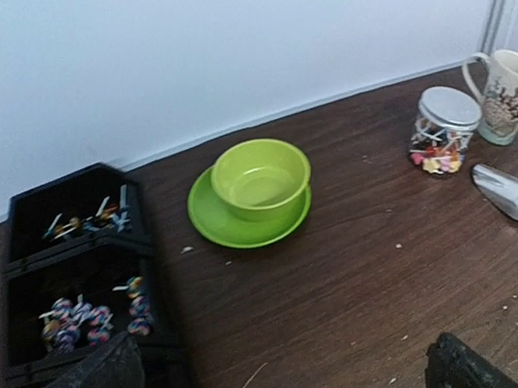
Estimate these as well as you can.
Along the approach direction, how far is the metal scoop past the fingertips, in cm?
29.0cm.
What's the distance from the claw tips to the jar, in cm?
40.0cm.
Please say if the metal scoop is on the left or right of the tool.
Right.
